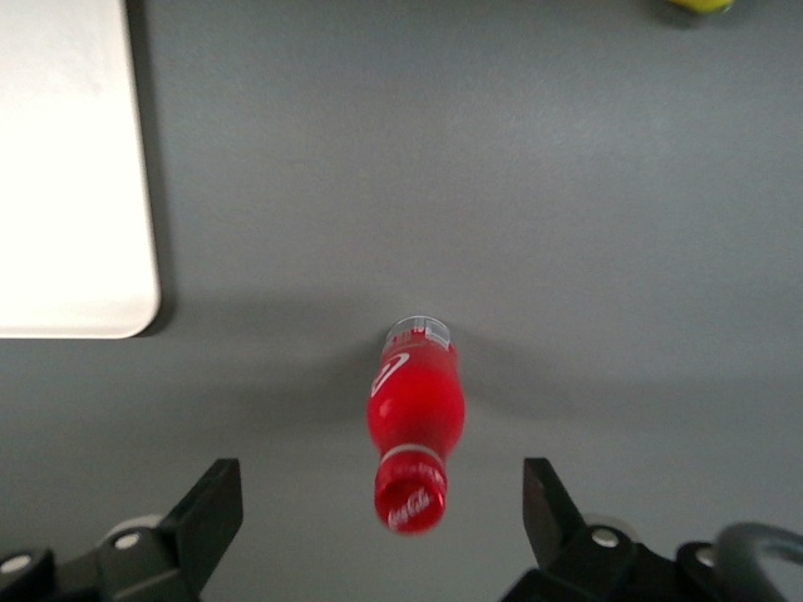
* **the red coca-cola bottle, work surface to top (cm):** 17.7
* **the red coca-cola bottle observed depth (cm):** 22.4
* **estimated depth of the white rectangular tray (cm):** 34.2
